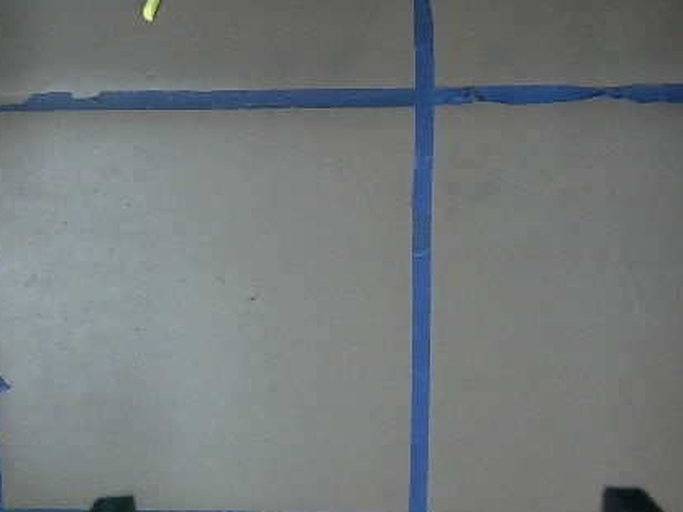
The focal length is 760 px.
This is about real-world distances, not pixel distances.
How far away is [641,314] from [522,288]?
67mm

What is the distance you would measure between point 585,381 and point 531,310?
51mm

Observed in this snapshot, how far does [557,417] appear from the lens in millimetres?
438

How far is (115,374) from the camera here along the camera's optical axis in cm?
43.5

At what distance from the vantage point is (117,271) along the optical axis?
1.397ft

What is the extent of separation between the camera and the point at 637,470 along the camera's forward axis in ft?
1.451

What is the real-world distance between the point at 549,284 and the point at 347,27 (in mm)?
180

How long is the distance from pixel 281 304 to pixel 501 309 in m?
0.123

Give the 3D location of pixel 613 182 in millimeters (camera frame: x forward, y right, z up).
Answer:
(417, 147, 40)

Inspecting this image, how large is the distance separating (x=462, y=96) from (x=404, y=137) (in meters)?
0.038

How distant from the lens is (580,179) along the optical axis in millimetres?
417

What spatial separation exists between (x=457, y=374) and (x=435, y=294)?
4.8 cm

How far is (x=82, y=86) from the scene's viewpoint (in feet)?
1.346

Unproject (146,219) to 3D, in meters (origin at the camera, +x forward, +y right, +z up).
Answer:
(0.421, -0.109, 0.021)

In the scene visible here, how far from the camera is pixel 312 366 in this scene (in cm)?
43.4

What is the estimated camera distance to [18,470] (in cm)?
44.4

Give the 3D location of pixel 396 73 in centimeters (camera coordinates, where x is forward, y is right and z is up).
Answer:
(40.9, 3.0, 9.9)

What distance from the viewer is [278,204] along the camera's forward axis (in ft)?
1.377
